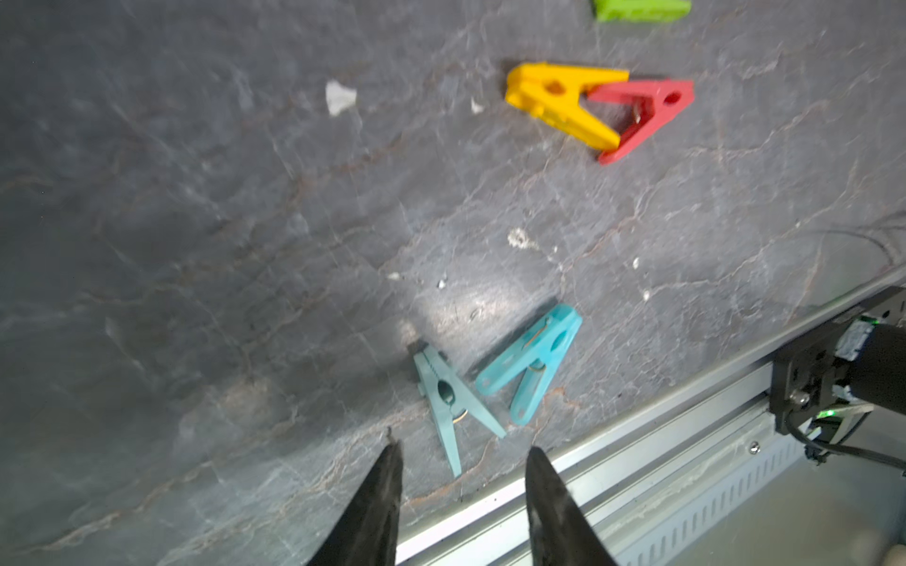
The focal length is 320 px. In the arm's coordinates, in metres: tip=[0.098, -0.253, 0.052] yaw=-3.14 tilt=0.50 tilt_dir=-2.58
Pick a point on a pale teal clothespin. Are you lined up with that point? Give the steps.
Pale teal clothespin: at (448, 393)
Where the gripper would land: (426, 402)
Gap right in the image ≈ 0.010 m
Gap up in the image ≈ 0.000 m
Image right, in the arm's axes = (cos(yaw), sin(yaw)) = (cos(-3.14), sin(-3.14)) = (-1.000, -0.002)
Image up, in the arm's axes = (-sin(yaw), cos(yaw)) = (0.002, -1.000)
Move = gap right × image right + gap up × image up = 0.010 × (-1.000, -0.002) + 0.000 × (0.002, -1.000) = (-0.010, 0.000) m
New position = tip + move = (0.098, -0.253) + (-0.010, 0.000) = (0.088, -0.253) m
Distance to move = √((-0.010)² + 0.000²) = 0.010 m
Lined up (within 0.02 m)? 0.010 < 0.02, so yes
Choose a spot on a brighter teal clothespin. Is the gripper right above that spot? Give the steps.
Brighter teal clothespin: at (534, 353)
Where the gripper would land: (426, 402)
Gap right in the image ≈ 0.049 m
Gap up in the image ≈ 0.011 m
Image right, in the arm's axes = (cos(yaw), sin(yaw)) = (cos(-3.14), sin(-3.14)) = (-1.000, -0.002)
Image up, in the arm's axes = (-sin(yaw), cos(yaw)) = (0.002, -1.000)
Move = gap right × image right + gap up × image up = 0.049 × (-1.000, -0.002) + 0.011 × (0.002, -1.000) = (-0.049, -0.011) m
New position = tip + move = (0.098, -0.253) + (-0.049, -0.011) = (0.049, -0.264) m
Distance to move = √((-0.049)² + (-0.011)²) = 0.050 m
Lined up (within 0.02 m)? 0.050 ≥ 0.02, so no
